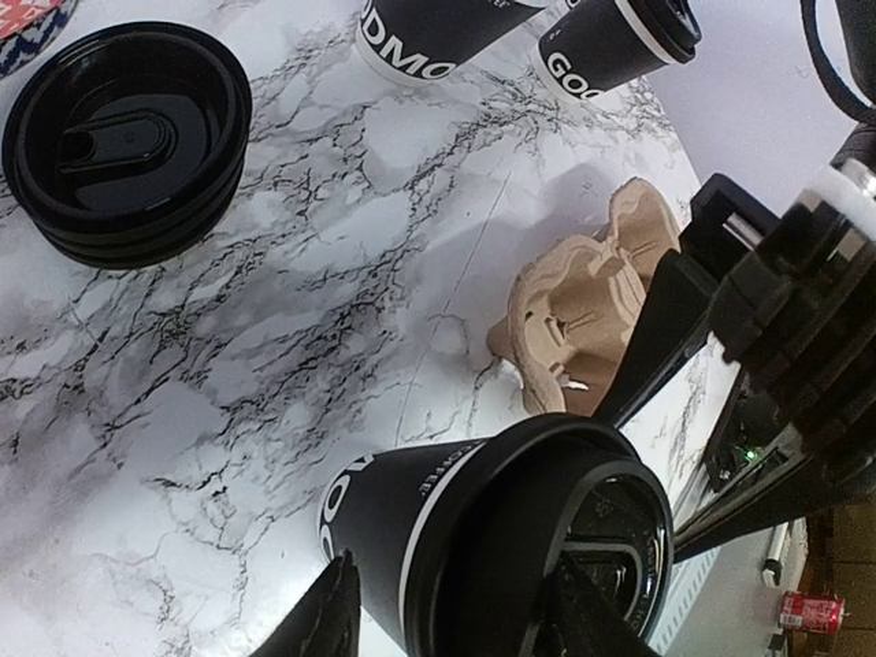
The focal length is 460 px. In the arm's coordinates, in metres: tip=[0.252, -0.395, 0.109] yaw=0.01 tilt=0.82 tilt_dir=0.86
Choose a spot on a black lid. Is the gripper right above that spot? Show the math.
Black lid: at (126, 136)
Going straight down, the gripper lands at: (451, 578)
Gap right in the image: about -0.084 m
Gap up in the image: about 0.131 m
Image right, in the arm's axes = (cos(yaw), sin(yaw)) = (cos(0.01), sin(0.01)) = (1.000, 0.010)
Image up, in the arm's axes = (-sin(yaw), cos(yaw)) = (-0.010, 1.000)
Move = gap right * image right + gap up * image up = -0.084 * (1.000, 0.010) + 0.131 * (-0.010, 1.000) = (-0.085, 0.130) m
New position = tip + move = (0.252, -0.395) + (-0.085, 0.130) = (0.167, -0.265) m
Length of the move = sqrt((-0.085)^2 + 0.130^2) = 0.155 m
Lined up (within 0.02 m)? 0.155 >= 0.02, so no
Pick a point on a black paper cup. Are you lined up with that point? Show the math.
Black paper cup: at (415, 41)
Going straight down, the gripper lands at: (451, 578)
Gap right in the image: about 0.034 m (as if seen from straight overhead; perspective puts the point's pixel left of the landing spot)
Gap up in the image: about 0.219 m
Image right, in the arm's axes = (cos(yaw), sin(yaw)) = (cos(0.01), sin(0.01)) = (1.000, 0.010)
Image up, in the arm's axes = (-sin(yaw), cos(yaw)) = (-0.010, 1.000)
Move = gap right * image right + gap up * image up = 0.034 * (1.000, 0.010) + 0.219 * (-0.010, 1.000) = (0.032, 0.219) m
New position = tip + move = (0.252, -0.395) + (0.032, 0.219) = (0.284, -0.176) m
Length of the move = sqrt(0.032^2 + 0.219^2) = 0.221 m
Lined up (within 0.02 m)? 0.221 >= 0.02, so no
